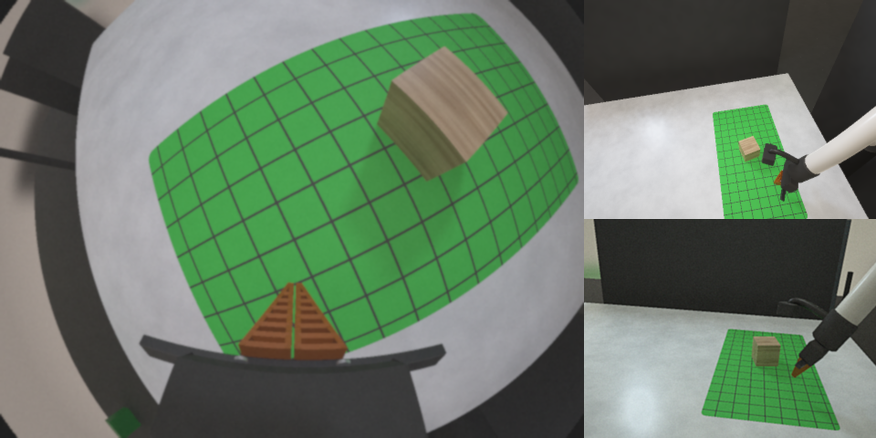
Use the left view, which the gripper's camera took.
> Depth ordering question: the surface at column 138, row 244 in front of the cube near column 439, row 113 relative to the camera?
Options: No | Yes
No
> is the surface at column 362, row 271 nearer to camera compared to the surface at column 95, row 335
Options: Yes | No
Yes
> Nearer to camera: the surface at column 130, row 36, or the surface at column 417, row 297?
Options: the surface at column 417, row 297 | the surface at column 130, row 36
the surface at column 417, row 297
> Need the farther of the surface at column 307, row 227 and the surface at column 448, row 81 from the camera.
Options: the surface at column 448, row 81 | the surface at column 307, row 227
the surface at column 307, row 227
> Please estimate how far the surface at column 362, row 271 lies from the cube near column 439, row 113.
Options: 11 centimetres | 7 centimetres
11 centimetres
